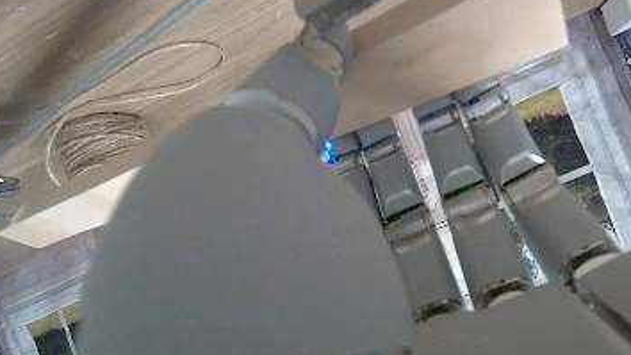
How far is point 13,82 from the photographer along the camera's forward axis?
280 mm

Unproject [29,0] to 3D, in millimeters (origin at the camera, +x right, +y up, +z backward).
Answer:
(-136, 77, -223)

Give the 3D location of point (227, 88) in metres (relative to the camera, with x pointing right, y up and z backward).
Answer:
(-0.078, 0.074, -0.391)

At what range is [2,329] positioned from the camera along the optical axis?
2.886 feet

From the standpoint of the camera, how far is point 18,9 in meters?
0.23

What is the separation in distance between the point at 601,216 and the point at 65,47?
641mm

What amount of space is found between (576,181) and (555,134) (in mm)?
72

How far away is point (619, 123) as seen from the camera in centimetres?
54.6

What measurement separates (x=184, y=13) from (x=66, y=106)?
131 mm

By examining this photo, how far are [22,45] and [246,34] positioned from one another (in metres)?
0.13

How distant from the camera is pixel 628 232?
0.52m

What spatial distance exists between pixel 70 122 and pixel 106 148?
0.03 m

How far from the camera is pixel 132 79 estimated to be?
0.32m

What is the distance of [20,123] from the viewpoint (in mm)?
331

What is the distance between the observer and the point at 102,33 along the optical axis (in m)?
0.26

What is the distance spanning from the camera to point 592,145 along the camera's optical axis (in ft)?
1.81

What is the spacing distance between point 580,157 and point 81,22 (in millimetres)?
610

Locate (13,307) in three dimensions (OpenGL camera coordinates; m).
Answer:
(-0.602, -0.247, -0.867)
